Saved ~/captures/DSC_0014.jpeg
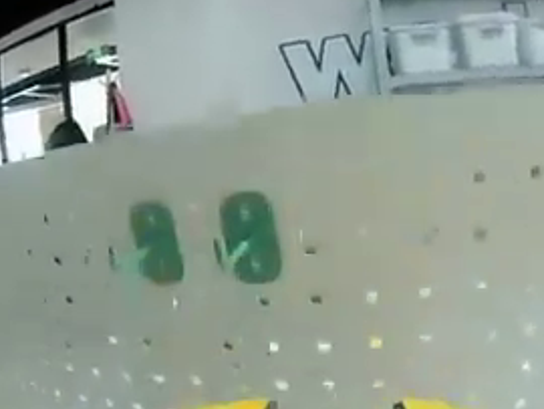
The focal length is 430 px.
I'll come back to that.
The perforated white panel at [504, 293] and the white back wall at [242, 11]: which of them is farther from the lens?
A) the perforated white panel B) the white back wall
B)
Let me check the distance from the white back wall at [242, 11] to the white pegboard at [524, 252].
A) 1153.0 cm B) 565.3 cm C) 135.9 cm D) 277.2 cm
D)
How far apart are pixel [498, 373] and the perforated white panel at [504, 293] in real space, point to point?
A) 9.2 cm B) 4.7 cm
B)
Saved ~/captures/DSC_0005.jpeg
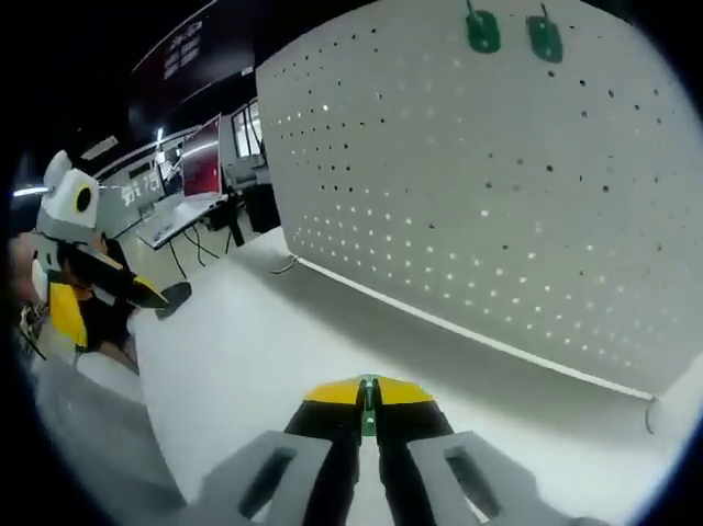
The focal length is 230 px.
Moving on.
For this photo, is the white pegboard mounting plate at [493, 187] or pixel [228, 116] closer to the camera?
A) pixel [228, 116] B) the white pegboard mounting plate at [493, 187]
B)
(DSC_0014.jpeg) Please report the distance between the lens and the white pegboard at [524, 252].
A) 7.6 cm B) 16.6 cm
B)
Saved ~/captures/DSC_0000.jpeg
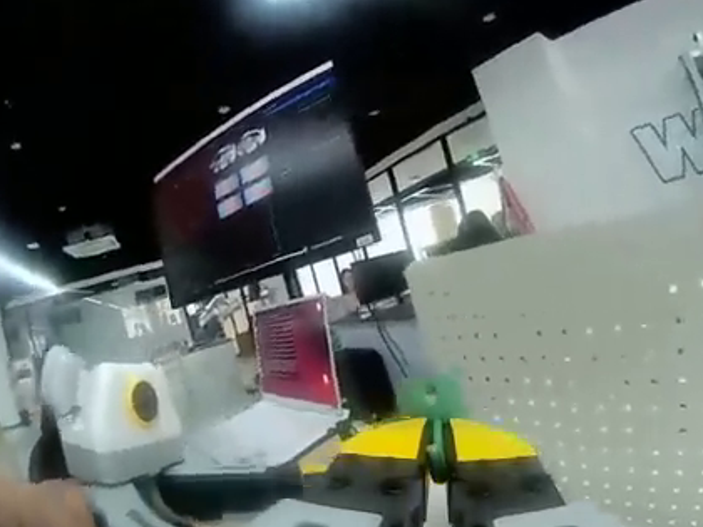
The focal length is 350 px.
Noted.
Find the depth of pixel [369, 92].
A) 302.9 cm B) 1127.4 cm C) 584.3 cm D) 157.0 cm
A)
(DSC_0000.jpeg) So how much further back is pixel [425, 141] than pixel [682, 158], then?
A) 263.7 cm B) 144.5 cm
A)
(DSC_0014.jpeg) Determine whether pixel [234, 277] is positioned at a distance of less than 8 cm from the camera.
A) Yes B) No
B)
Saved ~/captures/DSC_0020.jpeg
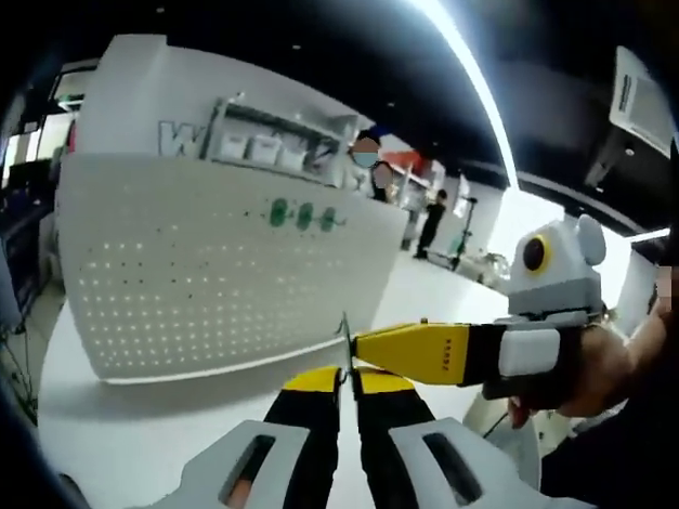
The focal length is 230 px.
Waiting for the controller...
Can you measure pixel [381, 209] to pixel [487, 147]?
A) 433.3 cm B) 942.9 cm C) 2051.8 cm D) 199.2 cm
A)
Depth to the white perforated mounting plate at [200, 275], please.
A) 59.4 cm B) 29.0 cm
B)
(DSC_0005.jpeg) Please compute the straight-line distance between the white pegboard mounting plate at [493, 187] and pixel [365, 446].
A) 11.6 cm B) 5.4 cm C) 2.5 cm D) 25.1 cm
D)
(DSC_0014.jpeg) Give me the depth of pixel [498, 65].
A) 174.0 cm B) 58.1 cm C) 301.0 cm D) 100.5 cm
A)
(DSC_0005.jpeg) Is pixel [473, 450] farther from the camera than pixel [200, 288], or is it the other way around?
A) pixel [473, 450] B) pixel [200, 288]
B)
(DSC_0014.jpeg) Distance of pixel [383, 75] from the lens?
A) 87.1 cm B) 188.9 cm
B)
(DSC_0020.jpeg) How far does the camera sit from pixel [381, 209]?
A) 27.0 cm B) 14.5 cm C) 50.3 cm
C)
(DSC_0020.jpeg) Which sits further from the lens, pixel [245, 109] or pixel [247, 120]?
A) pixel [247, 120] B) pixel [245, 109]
A)
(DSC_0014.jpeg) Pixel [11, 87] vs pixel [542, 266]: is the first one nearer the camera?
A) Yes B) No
B)
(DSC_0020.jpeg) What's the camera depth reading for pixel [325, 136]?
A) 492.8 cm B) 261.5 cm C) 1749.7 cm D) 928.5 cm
B)
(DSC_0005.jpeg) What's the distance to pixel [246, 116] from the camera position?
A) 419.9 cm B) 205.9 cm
A)
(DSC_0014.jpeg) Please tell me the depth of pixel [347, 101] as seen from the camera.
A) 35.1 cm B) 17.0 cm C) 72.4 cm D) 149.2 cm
B)
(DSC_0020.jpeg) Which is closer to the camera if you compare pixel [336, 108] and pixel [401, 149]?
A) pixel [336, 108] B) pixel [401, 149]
A)
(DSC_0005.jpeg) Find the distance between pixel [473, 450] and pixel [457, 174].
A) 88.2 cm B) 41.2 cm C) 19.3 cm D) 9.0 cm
C)
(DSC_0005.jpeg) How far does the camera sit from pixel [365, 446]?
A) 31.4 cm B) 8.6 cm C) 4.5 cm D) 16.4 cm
D)
